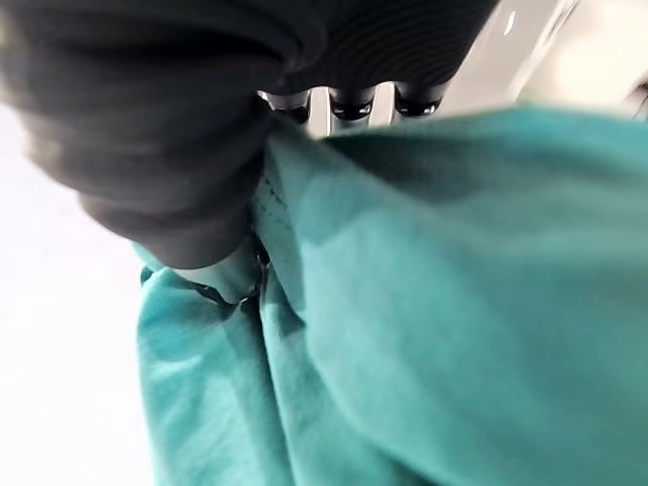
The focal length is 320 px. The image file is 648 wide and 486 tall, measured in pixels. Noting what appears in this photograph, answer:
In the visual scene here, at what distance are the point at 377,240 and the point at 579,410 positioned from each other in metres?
0.06

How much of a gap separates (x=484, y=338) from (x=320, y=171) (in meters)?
0.06

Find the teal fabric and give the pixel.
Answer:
[425,305]

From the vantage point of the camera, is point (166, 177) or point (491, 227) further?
point (491, 227)

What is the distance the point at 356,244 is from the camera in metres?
0.09

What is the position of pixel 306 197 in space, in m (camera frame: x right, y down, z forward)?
(-0.001, -0.016, 0.086)

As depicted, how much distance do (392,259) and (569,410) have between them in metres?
0.05

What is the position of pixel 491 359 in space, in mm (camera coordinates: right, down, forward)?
(45, 26, 79)

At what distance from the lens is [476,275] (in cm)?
8.3

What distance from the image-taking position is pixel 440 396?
7.9 centimetres

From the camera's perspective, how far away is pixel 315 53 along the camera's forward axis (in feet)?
0.21

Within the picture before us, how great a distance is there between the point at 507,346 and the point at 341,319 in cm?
4.2

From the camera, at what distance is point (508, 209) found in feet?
0.31

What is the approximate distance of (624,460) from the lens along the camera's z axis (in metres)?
0.07

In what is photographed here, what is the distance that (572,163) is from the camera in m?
0.10

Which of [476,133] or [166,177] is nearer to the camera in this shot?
[166,177]

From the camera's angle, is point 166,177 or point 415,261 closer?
point 166,177

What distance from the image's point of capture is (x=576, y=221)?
3.62 inches
